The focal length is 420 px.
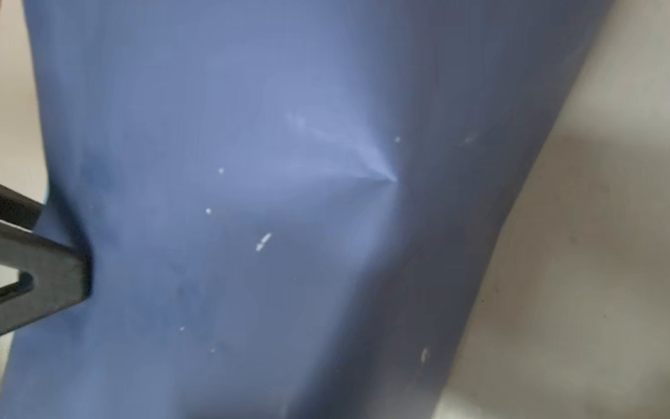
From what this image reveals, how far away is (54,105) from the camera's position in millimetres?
130

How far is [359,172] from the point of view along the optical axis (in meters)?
0.070

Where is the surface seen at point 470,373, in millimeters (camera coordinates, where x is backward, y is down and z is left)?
(-136, 51, -45)

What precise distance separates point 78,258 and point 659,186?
6.77 inches

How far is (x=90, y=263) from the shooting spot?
0.438 feet

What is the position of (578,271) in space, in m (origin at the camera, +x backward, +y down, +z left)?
(-0.125, 0.018, -0.071)

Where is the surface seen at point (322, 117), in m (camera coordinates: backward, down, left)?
(-0.071, -0.014, 0.002)

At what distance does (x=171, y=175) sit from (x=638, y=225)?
0.124 meters

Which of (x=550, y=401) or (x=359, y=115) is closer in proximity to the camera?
(x=359, y=115)

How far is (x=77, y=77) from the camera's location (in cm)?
11.7

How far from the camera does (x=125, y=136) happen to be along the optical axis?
108mm

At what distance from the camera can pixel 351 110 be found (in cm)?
6.9

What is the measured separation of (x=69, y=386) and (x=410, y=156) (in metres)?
0.138

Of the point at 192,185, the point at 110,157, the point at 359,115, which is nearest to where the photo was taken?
the point at 359,115

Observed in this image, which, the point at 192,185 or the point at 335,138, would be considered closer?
the point at 335,138

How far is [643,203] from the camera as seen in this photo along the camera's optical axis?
0.119 metres

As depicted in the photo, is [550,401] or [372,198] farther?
[550,401]

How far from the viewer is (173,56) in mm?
89

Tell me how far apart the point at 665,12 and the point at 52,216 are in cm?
20.0

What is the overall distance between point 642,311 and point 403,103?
0.312 ft

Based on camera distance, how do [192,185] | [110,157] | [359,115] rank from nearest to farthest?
[359,115] < [192,185] < [110,157]

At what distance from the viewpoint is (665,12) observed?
0.123 m
